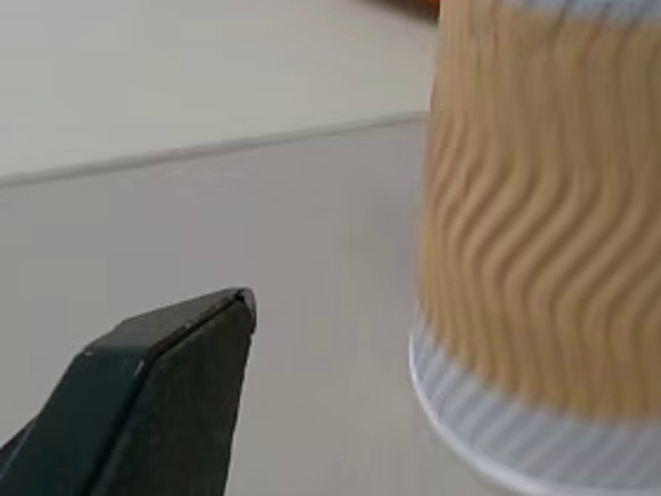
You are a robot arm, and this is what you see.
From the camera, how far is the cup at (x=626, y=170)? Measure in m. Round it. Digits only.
0.11
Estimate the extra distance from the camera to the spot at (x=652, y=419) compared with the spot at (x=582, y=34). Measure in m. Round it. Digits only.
0.03
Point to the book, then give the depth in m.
not in frame
